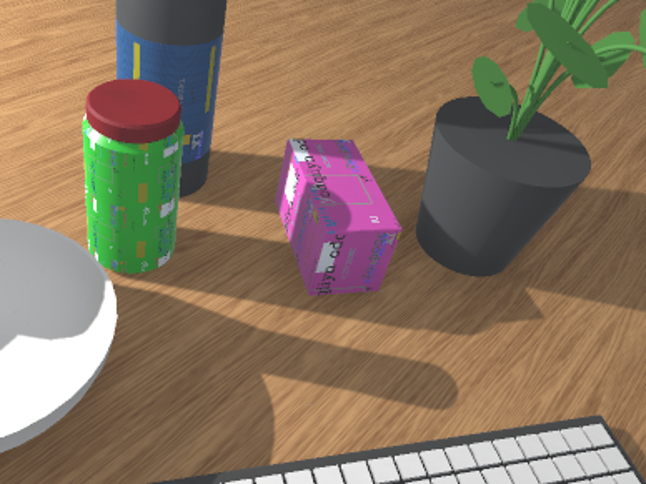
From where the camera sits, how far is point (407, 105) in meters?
0.827

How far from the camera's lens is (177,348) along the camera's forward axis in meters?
0.472

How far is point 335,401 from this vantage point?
1.537ft

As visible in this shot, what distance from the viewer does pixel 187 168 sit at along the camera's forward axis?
0.581 m

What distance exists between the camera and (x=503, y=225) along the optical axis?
0.548m

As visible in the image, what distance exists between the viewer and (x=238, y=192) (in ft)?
2.049

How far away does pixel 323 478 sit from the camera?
1.324 ft

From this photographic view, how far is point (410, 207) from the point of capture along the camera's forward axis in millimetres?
665

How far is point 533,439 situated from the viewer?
46.1 cm
